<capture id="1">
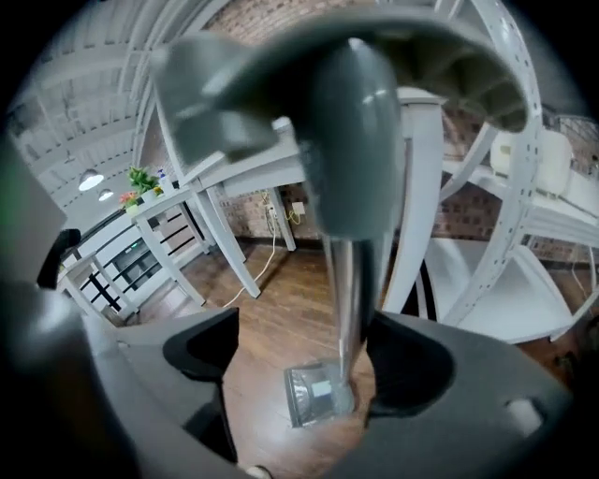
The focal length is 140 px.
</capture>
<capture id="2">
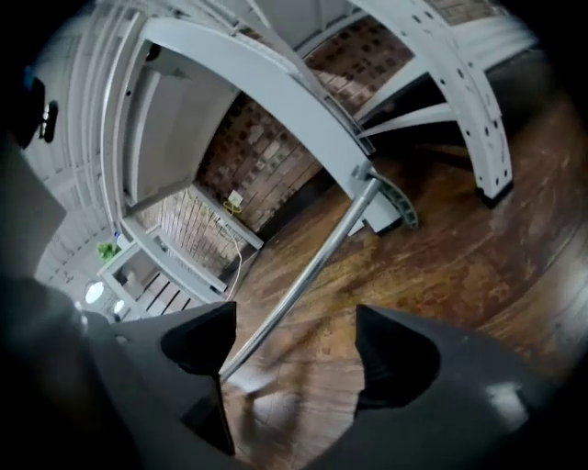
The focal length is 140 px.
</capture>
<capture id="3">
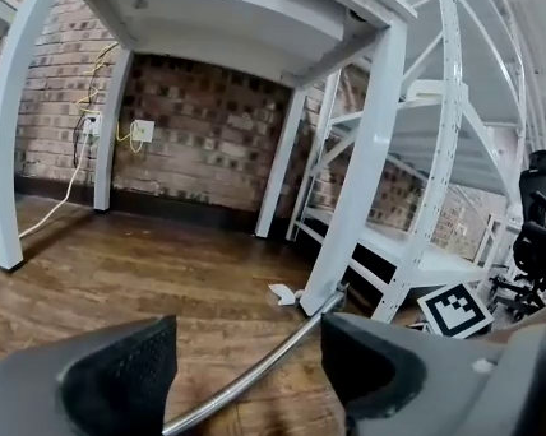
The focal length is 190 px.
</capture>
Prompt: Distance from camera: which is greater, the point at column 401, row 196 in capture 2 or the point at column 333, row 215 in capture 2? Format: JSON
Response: {"value": "point at column 333, row 215 in capture 2"}

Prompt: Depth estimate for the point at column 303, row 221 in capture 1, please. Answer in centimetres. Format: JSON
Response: {"value_cm": 105.7}

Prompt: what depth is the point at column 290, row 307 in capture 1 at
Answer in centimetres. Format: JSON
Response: {"value_cm": 73.9}

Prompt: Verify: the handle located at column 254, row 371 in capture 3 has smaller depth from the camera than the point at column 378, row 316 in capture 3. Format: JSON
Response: {"value": true}

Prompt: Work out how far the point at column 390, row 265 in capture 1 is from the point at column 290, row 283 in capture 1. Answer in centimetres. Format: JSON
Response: {"value_cm": 66.1}

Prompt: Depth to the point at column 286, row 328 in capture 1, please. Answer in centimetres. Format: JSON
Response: {"value_cm": 63.2}

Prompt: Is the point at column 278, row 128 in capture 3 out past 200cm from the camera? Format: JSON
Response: {"value": false}

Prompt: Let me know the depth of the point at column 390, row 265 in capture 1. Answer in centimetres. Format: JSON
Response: {"value_cm": 81.7}

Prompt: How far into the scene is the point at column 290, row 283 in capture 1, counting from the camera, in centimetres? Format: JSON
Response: {"value_cm": 88.8}

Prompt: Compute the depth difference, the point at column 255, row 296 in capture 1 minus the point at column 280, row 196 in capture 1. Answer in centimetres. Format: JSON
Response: {"value_cm": -15.3}

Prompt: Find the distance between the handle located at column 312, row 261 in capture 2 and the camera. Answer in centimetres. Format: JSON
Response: {"value_cm": 15.0}

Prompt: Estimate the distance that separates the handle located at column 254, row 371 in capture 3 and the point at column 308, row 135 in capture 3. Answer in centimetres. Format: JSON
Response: {"value_cm": 92.3}

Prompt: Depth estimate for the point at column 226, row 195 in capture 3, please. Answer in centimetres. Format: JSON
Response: {"value_cm": 85.2}

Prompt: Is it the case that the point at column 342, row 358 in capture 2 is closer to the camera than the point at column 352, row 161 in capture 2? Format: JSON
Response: {"value": true}

